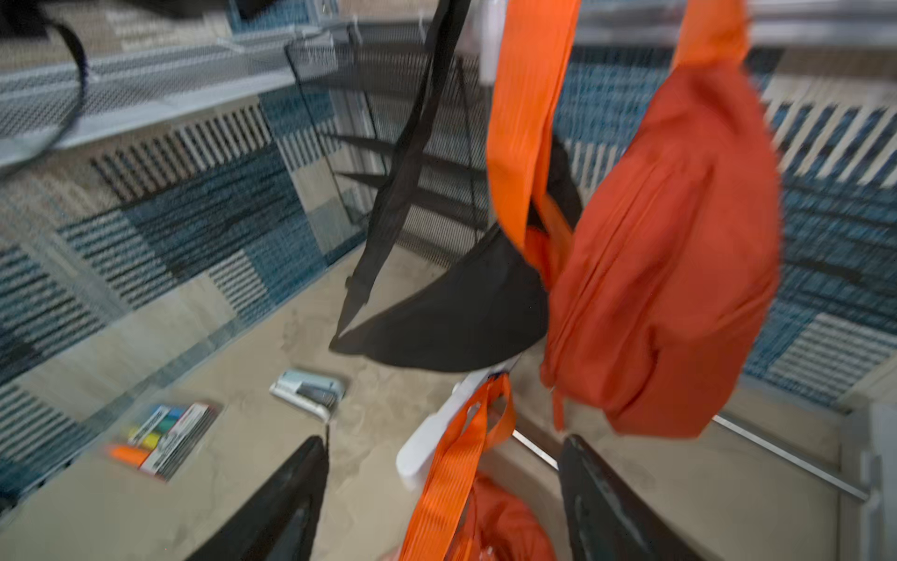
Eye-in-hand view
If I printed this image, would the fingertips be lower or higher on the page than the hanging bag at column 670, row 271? lower
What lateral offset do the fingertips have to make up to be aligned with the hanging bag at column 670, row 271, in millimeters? right 122
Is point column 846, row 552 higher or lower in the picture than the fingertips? lower
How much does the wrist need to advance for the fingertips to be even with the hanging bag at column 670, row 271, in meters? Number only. 0.092
